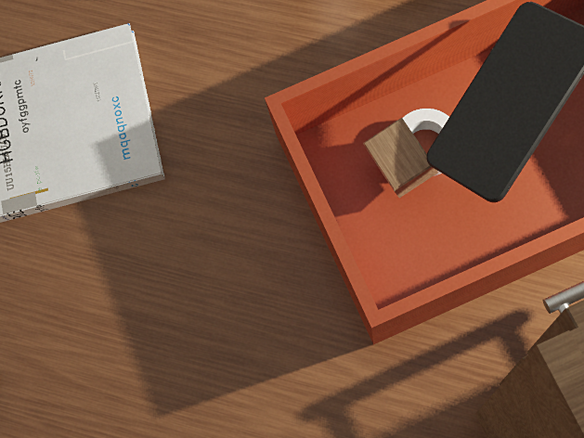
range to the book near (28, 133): 82.1cm
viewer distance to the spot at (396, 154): 74.5cm
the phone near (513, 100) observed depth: 70.5cm
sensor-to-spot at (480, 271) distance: 68.5cm
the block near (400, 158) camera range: 74.3cm
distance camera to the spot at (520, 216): 76.7cm
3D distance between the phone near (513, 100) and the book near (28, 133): 41.1cm
